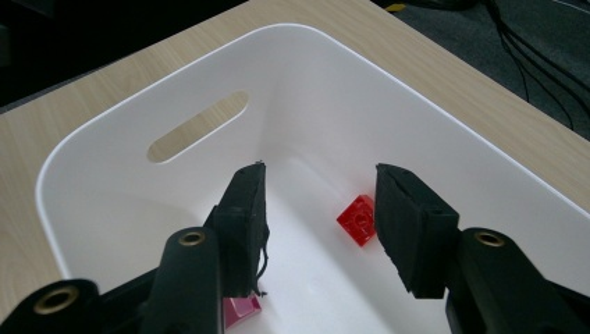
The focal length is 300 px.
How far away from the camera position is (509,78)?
123.3 centimetres

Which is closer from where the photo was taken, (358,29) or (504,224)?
(504,224)

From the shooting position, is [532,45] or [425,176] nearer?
[425,176]

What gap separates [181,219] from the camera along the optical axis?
0.875ft

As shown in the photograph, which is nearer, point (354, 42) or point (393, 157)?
point (393, 157)

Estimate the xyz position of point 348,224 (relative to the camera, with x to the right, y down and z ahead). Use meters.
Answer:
(0.046, 0.050, 0.259)

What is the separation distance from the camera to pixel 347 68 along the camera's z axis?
194mm

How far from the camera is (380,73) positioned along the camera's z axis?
175 millimetres

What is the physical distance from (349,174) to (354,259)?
74 millimetres

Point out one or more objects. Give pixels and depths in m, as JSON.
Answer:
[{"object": "pink brick", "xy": [240, 309], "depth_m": 0.227}, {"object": "small red plastic brick", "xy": [356, 220], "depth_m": 0.255}]

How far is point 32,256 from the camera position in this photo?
273 millimetres

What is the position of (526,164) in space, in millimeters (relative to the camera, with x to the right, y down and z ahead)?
(242, -2, 313)

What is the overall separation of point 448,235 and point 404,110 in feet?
0.412

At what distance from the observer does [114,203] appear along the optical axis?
0.192m

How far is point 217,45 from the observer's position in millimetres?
410

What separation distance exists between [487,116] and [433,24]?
4.232ft

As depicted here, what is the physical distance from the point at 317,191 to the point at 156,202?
0.143m

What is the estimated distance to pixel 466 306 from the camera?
2.48 inches
